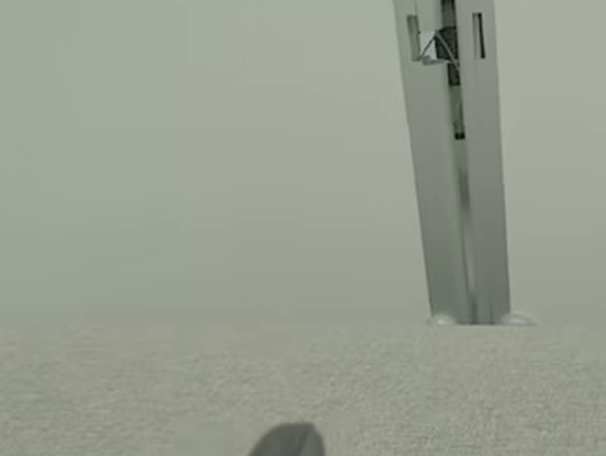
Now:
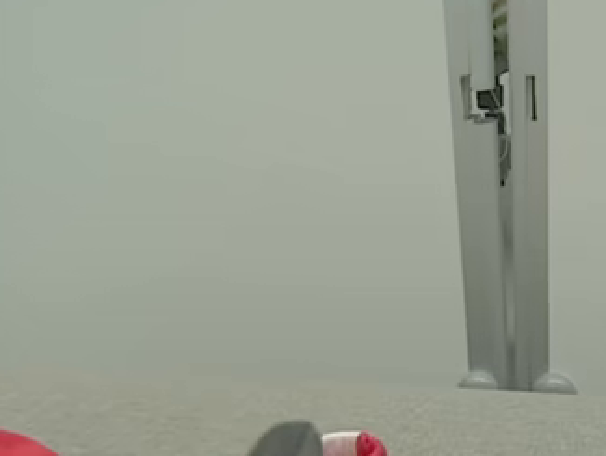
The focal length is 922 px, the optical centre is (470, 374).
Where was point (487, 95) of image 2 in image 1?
[437, 43]
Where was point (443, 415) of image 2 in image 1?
[396, 349]
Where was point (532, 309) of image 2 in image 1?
[491, 252]
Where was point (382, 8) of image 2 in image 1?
out of view
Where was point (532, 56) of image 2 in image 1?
out of view
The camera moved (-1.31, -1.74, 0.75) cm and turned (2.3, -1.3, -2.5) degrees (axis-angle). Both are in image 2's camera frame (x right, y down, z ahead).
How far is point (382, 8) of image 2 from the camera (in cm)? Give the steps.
In image 1: out of view, so can't triangulate
Depth ≈ 74.8 cm
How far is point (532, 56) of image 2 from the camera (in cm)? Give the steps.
In image 1: out of view, so can't triangulate
Depth ≈ 73.6 cm
